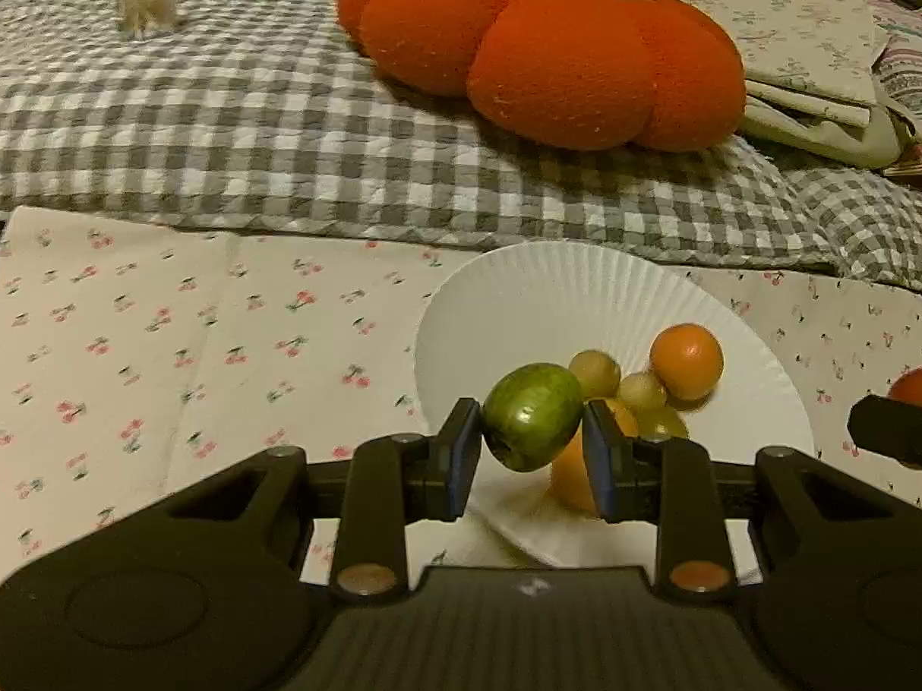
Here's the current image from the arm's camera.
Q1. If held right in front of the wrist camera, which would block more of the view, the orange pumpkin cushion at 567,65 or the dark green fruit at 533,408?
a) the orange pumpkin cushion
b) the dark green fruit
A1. a

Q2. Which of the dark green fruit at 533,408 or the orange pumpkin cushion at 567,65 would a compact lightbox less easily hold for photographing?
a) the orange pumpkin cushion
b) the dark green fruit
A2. a

